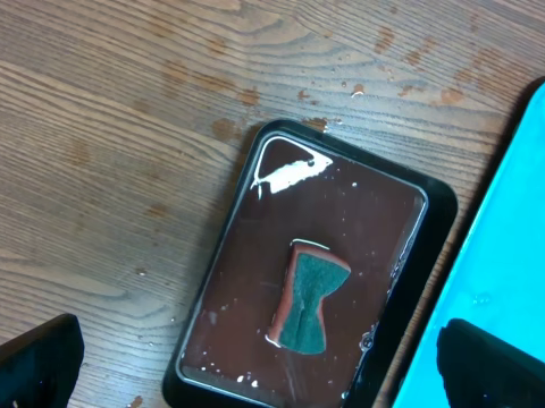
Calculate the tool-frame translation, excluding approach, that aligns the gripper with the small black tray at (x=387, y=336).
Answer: Move the gripper 12.1 cm right and 19.5 cm down.
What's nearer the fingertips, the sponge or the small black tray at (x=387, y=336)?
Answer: It's the sponge.
